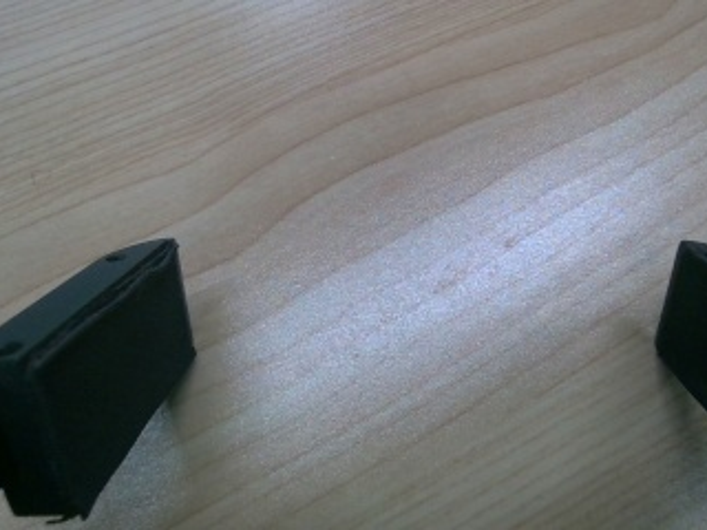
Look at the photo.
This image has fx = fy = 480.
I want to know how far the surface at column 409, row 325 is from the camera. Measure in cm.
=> Somewhere near 10.0 cm.
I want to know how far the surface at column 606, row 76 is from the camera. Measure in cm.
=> Somewhere near 12.2 cm.
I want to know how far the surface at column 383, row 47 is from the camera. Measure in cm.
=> Somewhere near 12.9 cm.
